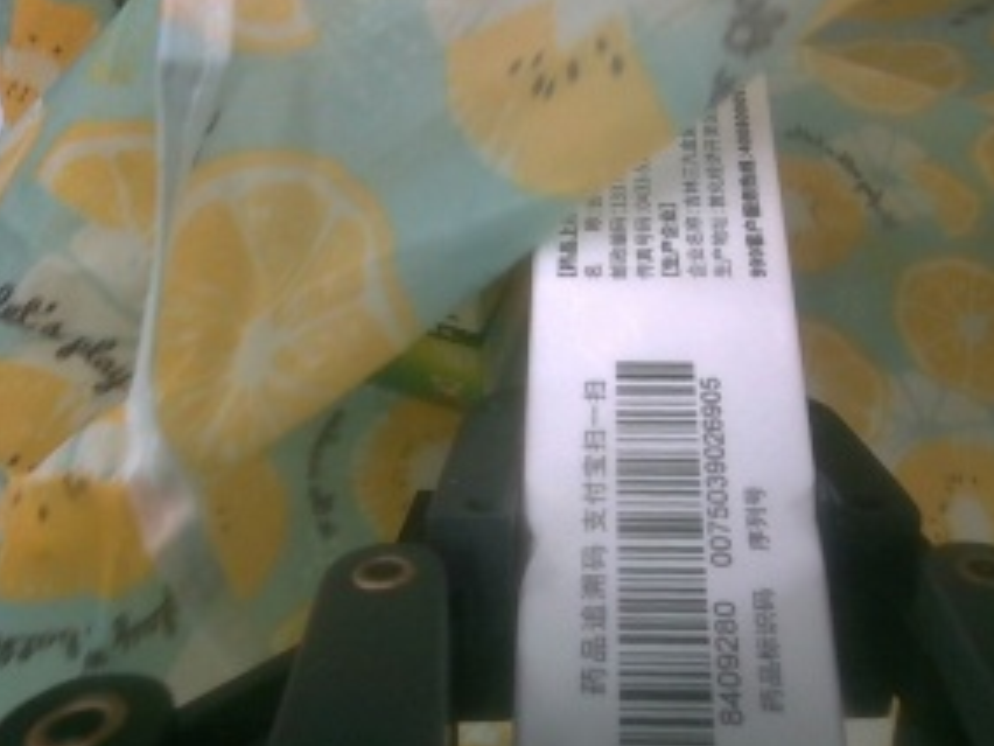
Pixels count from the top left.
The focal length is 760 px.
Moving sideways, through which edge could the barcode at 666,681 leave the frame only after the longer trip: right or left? left
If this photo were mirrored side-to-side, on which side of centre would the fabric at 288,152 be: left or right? right
